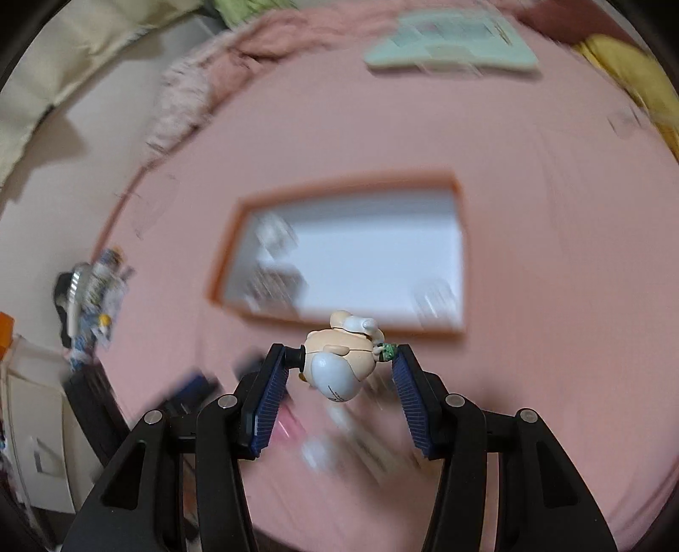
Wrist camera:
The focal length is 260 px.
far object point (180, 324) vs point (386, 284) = point (180, 324)
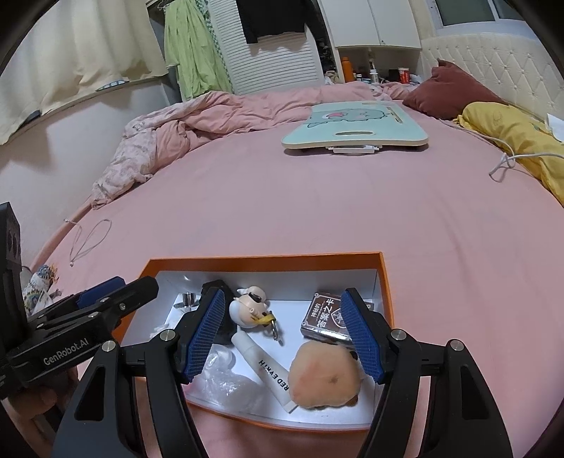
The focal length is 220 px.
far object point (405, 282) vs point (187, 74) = point (187, 74)
